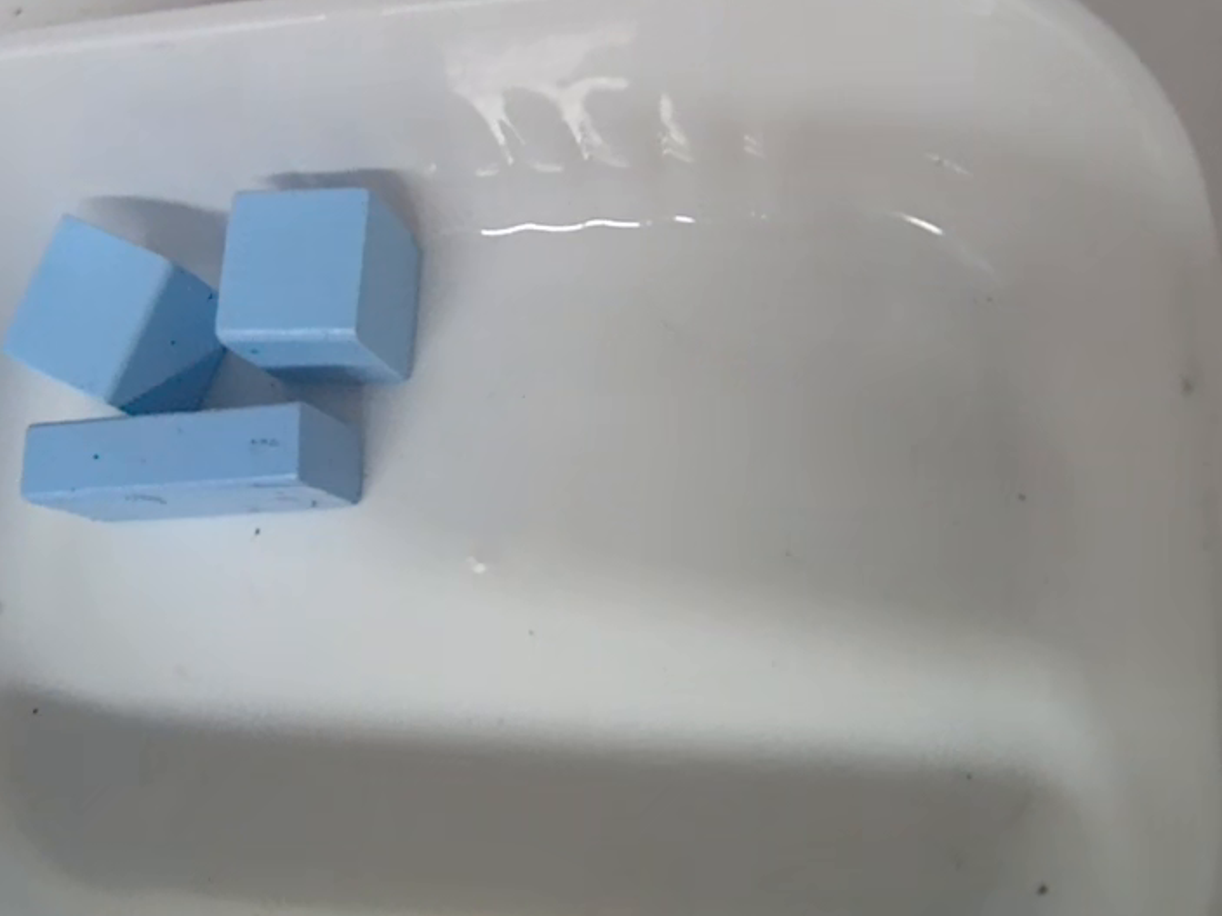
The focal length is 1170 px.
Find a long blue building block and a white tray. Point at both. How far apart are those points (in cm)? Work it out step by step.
Long blue building block: pixel (219, 463), depth ≈ 22.3 cm
White tray: pixel (670, 803), depth ≈ 21.9 cm
Offset across the image ≈ 10.4 cm
Depth offset = 22.3 − 21.9 = 0.4 cm
Straight-line distance = √(offset across the image² + depth offset²) = √(10.4² + 0.4²) = 10.4 cm
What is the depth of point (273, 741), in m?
0.24
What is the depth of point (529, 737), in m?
0.23
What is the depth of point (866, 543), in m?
0.22
